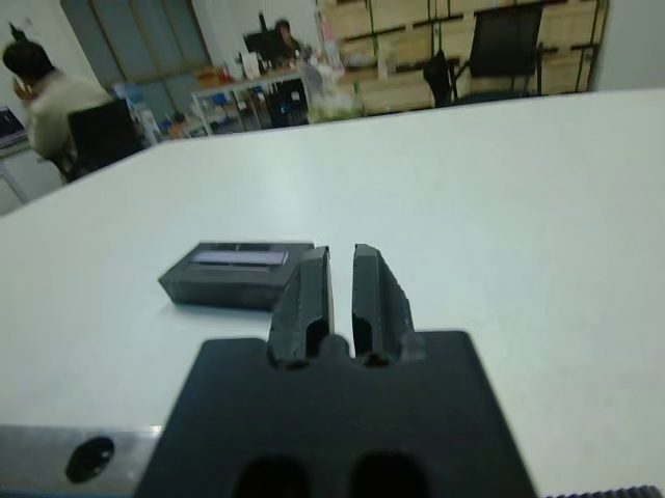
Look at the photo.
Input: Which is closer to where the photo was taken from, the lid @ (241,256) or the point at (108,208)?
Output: lid @ (241,256)
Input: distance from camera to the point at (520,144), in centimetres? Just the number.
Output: 39.2
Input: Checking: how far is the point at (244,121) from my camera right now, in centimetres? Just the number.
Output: 391.9
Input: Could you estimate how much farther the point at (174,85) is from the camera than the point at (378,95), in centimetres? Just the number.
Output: 176.6
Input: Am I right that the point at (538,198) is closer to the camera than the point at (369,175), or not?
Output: Yes
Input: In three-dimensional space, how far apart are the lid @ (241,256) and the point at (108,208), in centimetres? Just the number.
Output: 39.5
